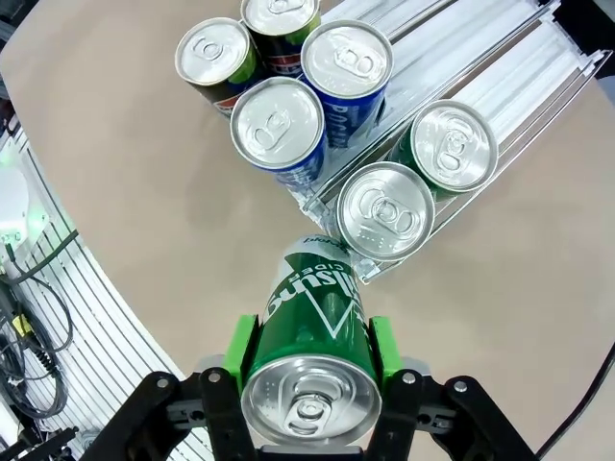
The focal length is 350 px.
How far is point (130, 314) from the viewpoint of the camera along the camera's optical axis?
496mm

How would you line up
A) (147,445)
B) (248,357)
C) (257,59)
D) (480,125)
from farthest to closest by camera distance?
1. (257,59)
2. (480,125)
3. (248,357)
4. (147,445)

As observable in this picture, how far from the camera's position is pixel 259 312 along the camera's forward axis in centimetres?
33.5

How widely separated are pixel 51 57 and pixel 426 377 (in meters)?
0.561

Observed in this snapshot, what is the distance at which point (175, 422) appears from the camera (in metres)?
0.096

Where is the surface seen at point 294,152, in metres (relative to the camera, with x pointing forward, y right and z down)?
(0.180, -0.007, -0.046)

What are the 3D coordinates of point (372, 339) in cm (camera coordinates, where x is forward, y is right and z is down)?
(13.2, 2.6, 4.0)

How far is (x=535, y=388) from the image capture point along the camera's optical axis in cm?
30.9

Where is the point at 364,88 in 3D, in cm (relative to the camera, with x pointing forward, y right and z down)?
(17.3, 3.1, -8.1)

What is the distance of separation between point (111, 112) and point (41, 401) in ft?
2.136

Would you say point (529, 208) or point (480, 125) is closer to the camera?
point (480, 125)

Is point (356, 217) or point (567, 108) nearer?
point (356, 217)

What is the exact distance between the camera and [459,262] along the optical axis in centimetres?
31.0

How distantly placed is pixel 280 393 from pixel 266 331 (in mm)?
26

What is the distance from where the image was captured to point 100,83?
0.339 meters

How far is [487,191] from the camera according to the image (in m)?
0.302

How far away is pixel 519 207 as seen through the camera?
300 millimetres

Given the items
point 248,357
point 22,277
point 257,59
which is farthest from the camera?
point 22,277

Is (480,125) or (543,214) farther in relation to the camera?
(543,214)

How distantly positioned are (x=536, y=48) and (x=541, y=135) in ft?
0.341

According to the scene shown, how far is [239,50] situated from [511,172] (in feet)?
0.893

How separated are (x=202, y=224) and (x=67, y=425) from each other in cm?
61.7

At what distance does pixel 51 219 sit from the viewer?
0.504 meters
